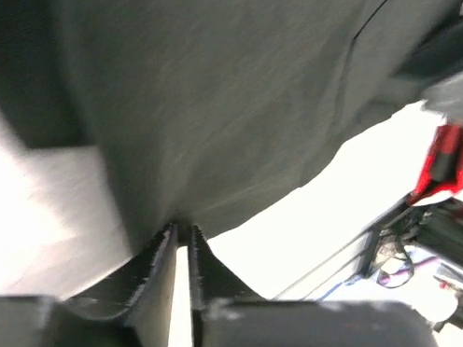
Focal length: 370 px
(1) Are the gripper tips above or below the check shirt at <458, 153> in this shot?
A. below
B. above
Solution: A
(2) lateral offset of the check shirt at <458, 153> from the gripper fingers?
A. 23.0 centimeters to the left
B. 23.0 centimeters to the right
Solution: B
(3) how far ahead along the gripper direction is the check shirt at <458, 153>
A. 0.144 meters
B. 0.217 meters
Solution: A
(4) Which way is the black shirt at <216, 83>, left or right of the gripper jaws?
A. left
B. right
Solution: B
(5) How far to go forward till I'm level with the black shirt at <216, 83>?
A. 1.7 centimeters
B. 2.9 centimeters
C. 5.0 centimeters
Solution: B
